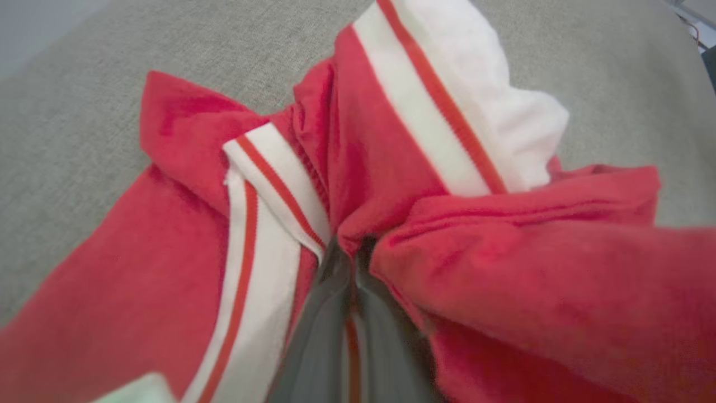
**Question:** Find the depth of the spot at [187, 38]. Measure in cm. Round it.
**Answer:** 13 cm

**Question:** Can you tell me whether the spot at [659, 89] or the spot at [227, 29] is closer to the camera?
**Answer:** the spot at [227, 29]

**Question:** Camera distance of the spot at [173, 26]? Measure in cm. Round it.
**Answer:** 14 cm

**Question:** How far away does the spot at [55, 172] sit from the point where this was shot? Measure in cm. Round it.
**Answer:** 10 cm

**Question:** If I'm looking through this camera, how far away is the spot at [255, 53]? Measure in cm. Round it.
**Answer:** 13 cm

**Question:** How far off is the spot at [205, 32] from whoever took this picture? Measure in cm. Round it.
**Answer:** 14 cm

